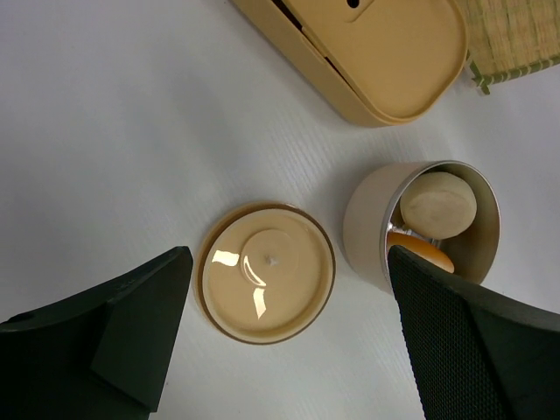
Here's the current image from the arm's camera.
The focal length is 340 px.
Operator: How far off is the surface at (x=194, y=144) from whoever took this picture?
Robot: About 24.7 cm
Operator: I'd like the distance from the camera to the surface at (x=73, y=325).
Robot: About 7.1 cm
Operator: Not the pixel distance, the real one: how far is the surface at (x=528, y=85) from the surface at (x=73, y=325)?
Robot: About 44.3 cm
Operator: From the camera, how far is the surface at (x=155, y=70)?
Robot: About 23.3 cm
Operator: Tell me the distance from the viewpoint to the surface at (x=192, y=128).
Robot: About 24.5 cm
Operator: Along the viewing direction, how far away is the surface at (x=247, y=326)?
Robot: About 26.8 cm
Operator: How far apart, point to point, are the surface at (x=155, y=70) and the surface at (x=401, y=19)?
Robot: About 17.7 cm
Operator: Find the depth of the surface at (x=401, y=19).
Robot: About 24.1 cm
